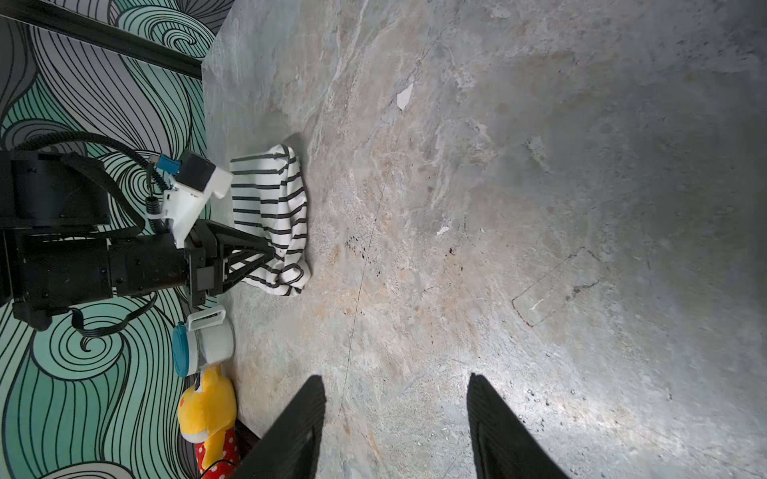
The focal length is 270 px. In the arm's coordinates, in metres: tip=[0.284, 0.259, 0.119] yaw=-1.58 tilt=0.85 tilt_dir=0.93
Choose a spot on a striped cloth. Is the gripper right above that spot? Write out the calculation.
Striped cloth: pixel (267, 183)
Going straight down, the gripper lands at: (506, 316)
Offset right in the image: about -0.293 m
Offset up in the image: about 0.114 m
Image right, in the arm's axes = (cos(yaw), sin(yaw)) = (cos(-1.58), sin(-1.58)) = (-0.009, -1.000)
Image up, in the arm's axes = (-sin(yaw), cos(yaw)) = (1.000, -0.009)
Move = offset right * image right + offset up * image up = -0.293 * (-0.009, -1.000) + 0.114 * (1.000, -0.009) = (0.117, 0.292) m
Target = tip + move = (0.284, 0.259) + (0.117, 0.292) = (0.401, 0.551) m
Distance to move = sqrt(0.117^2 + 0.292^2) = 0.315 m
Lined up (within 0.02 m)? 0.315 >= 0.02, so no
